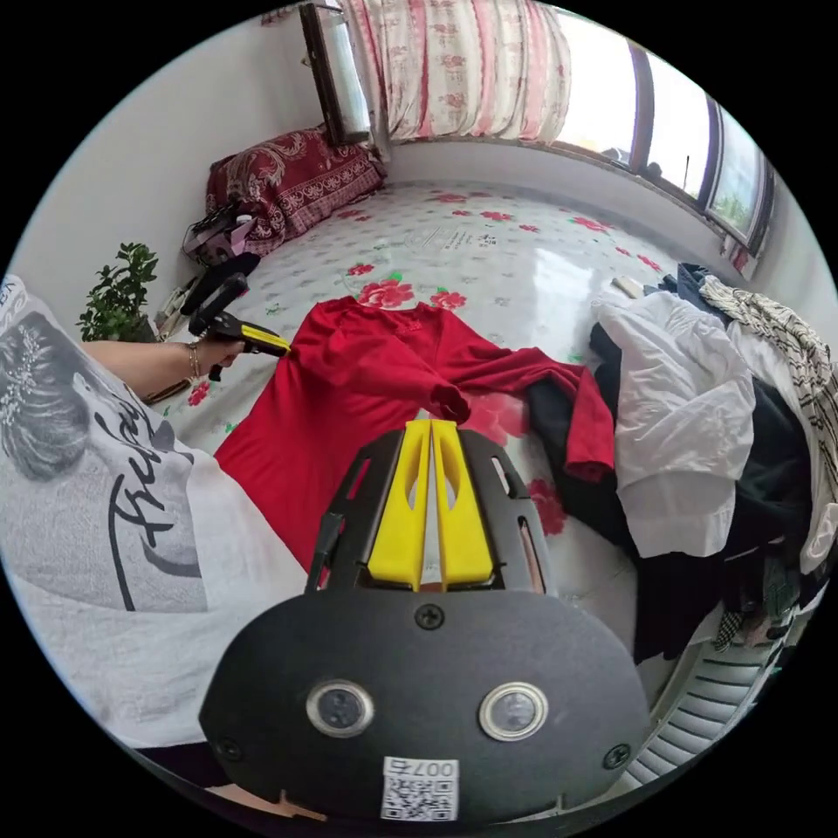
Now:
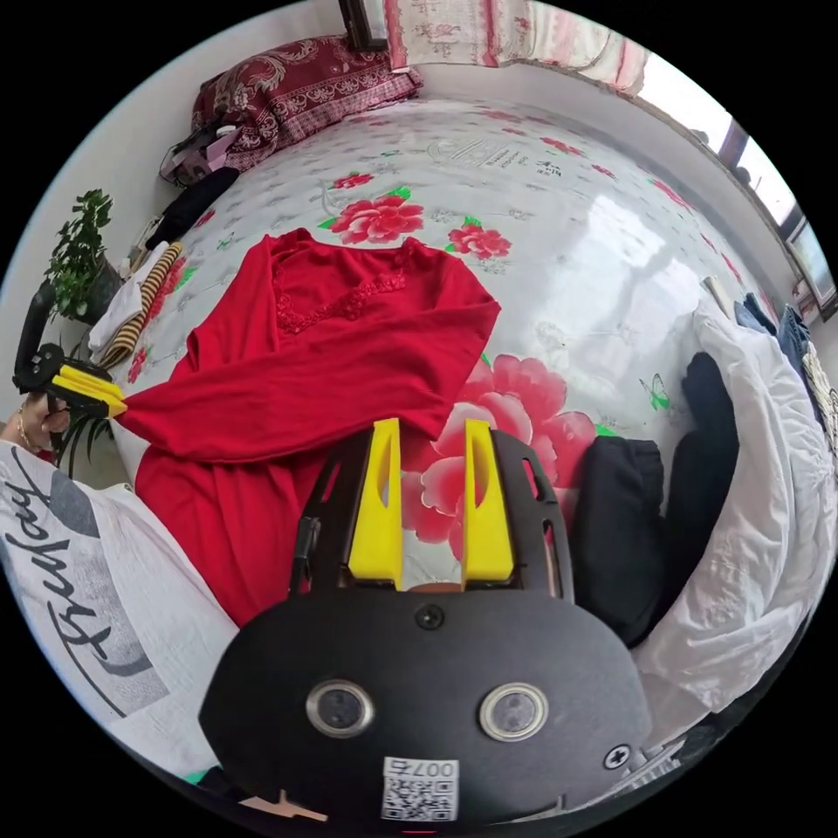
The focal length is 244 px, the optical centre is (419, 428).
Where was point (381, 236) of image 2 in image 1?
[390, 304]
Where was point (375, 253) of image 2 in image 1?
[391, 313]
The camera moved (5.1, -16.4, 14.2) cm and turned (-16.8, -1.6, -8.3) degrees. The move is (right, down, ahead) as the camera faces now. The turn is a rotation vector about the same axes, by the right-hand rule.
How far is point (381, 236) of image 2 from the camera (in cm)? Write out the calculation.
In image 1: (390, 304)
Lens distortion: too large to triangulate
Depth by eye ≈ 26.2 cm
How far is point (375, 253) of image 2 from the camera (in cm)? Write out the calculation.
In image 1: (391, 313)
Lens distortion: too large to triangulate
Depth by eye ≈ 25.0 cm
